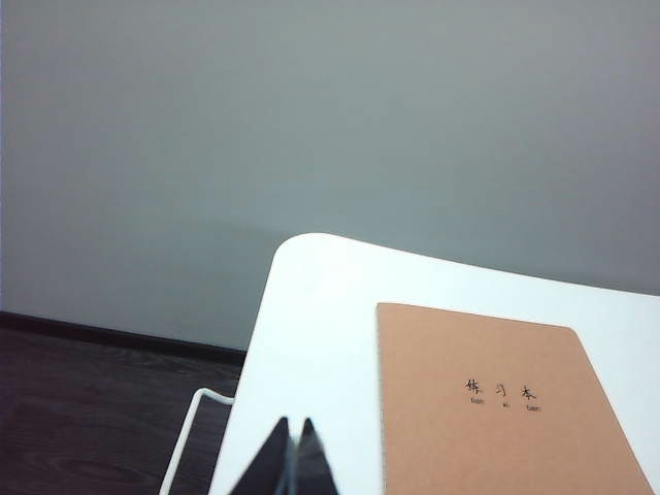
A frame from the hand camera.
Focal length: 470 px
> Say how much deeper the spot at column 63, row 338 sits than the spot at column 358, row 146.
363 mm
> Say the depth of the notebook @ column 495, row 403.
344 mm
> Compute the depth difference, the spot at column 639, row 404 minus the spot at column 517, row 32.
-294 mm
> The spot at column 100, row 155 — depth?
834 mm
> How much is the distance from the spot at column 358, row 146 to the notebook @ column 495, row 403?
531 mm
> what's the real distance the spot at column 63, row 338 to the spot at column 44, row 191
434 mm
